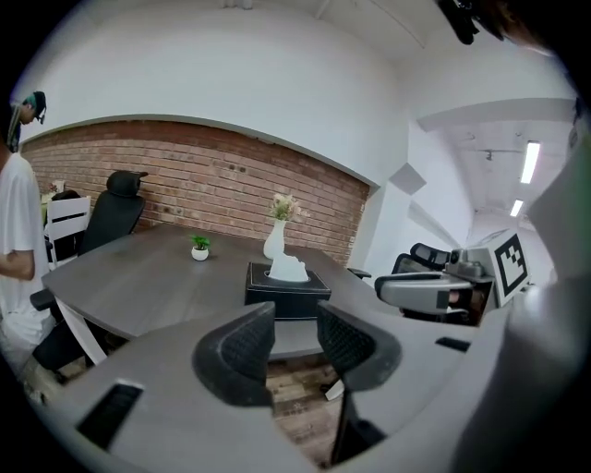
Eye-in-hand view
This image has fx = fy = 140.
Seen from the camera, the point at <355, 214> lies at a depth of 47.1 in.
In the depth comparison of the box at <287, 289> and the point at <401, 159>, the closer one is the box at <287, 289>.
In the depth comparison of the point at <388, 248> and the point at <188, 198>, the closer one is the point at <188, 198>.
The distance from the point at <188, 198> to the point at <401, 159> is 61.8 in.
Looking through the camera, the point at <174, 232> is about 25.0 in away.
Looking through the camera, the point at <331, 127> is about 31.5 in away.
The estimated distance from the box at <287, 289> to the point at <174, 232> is 29.6 in.
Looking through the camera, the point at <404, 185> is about 39.9 in away.
